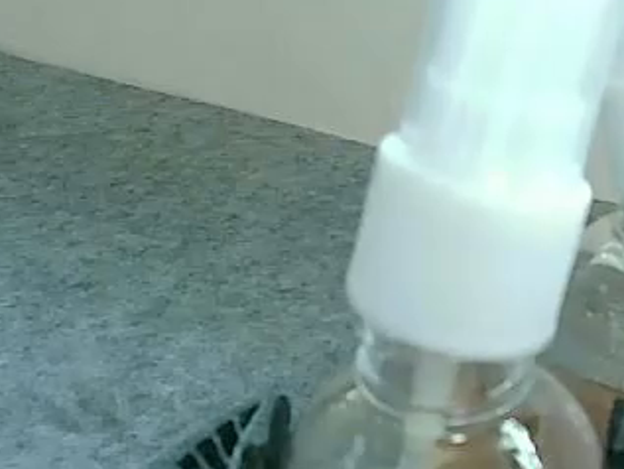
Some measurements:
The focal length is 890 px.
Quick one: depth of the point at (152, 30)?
about 47.5 cm
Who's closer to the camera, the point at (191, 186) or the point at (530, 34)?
the point at (530, 34)
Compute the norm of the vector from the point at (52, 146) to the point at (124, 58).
about 9.5 cm
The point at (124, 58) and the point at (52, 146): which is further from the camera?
the point at (124, 58)
